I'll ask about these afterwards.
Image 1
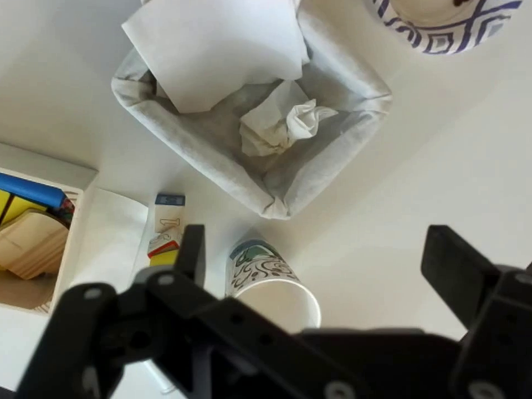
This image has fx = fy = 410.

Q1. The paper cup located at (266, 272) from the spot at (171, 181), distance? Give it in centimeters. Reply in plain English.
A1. 14.0 centimeters

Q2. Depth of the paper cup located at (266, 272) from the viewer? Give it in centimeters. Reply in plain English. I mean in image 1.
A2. About 35.0 centimeters.

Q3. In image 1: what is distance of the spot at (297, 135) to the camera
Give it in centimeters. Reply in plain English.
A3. Roughly 35.1 centimeters.

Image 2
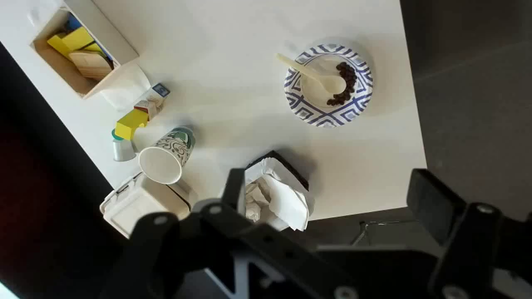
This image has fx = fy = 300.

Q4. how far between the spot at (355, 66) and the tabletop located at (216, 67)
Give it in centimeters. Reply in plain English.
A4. It's about 25.4 centimeters.

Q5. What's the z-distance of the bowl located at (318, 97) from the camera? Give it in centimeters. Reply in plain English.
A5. Approximately 57.8 centimeters.

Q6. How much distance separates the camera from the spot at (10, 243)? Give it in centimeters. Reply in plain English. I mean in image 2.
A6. Roughly 96.8 centimeters.

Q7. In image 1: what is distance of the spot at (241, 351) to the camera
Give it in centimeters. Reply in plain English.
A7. I'd say 8.1 centimeters.

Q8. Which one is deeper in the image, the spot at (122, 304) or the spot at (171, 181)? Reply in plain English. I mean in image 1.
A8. The spot at (171, 181) is farther.

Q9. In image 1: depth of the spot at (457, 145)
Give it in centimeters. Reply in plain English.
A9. The depth is 45.3 centimeters.

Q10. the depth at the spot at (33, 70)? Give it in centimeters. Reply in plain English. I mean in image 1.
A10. Roughly 35.2 centimeters.

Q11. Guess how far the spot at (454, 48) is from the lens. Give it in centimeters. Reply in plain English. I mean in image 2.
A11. I'd estimate 112.4 centimeters.

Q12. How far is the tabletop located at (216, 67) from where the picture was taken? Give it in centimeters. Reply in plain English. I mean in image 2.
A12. It's about 58.3 centimeters away.

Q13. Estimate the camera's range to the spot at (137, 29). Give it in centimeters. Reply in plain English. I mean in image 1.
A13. Approximately 26.6 centimeters.

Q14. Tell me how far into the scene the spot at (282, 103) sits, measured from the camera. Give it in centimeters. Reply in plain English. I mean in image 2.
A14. Approximately 59.8 centimeters.

